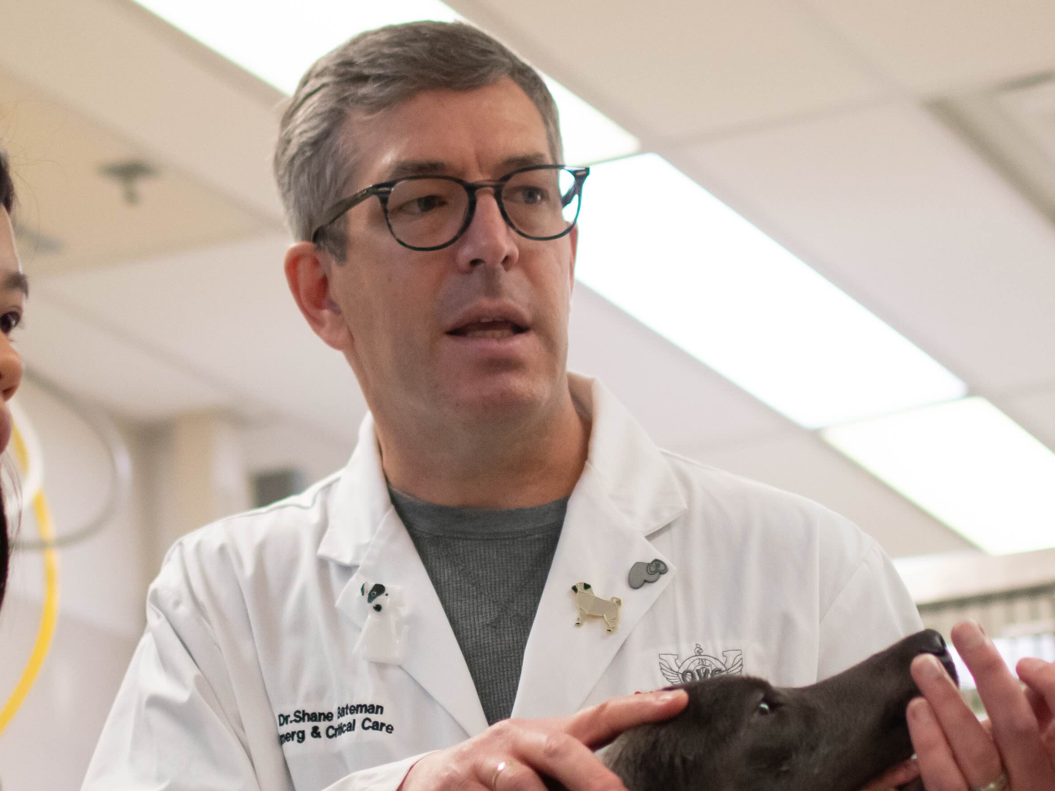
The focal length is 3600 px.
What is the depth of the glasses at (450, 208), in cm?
214.9
